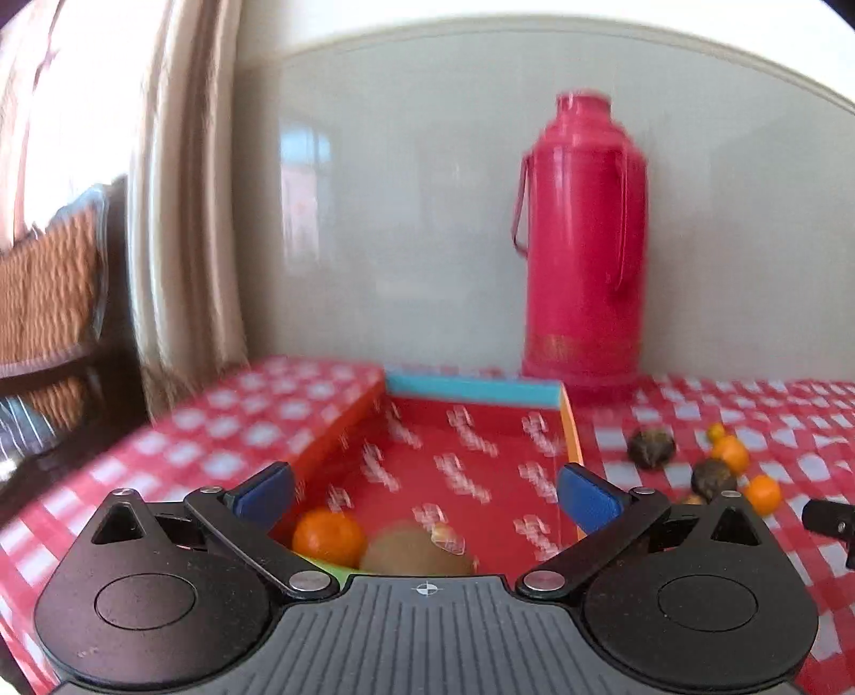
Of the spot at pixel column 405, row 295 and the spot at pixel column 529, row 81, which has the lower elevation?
the spot at pixel column 405, row 295
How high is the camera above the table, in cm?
~17.7 centimeters
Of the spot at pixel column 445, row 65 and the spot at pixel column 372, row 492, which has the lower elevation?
the spot at pixel column 372, row 492
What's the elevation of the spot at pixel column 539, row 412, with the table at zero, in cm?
~3.0 centimeters
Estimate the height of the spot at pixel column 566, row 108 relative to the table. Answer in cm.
~34.0 centimeters
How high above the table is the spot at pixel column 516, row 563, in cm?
~0.0 centimeters
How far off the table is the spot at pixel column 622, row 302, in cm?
~11.9 centimeters
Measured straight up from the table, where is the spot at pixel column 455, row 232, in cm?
~18.9 centimeters
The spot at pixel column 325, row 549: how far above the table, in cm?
~3.2 centimeters
